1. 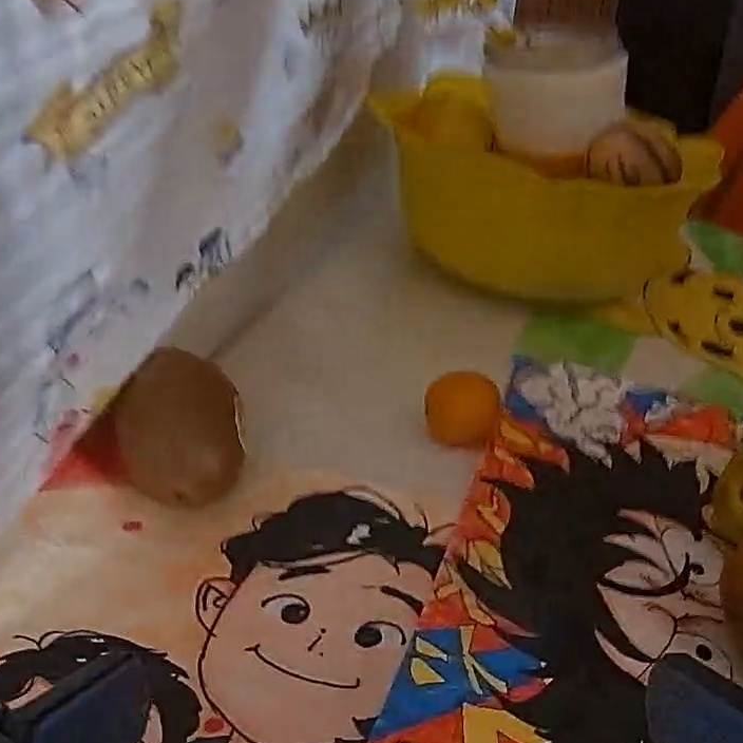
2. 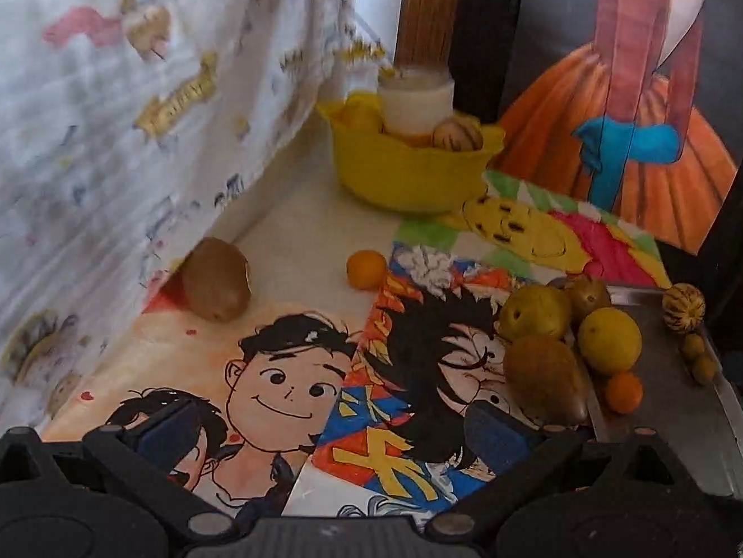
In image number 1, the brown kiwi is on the left.
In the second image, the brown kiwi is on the left.
